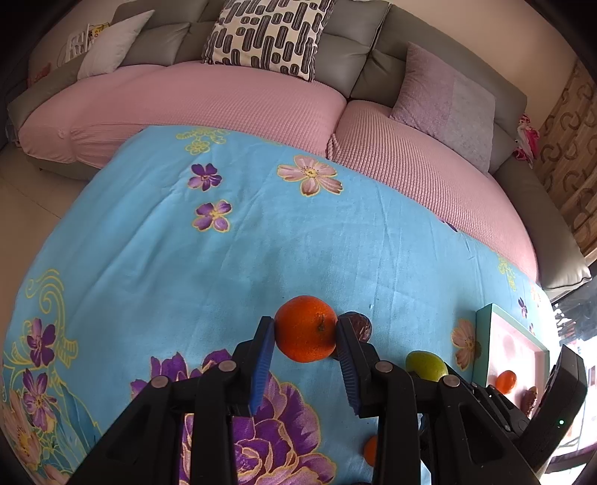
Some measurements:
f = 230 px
distance from camera to point (472, 126): 49cm
deeper of point (475, 194) and point (467, 137): point (467, 137)
far object point (406, 199) vs point (201, 227): point (406, 199)
deeper of point (273, 257) and point (431, 224): point (431, 224)
distance point (406, 199) to point (467, 137): 50cm
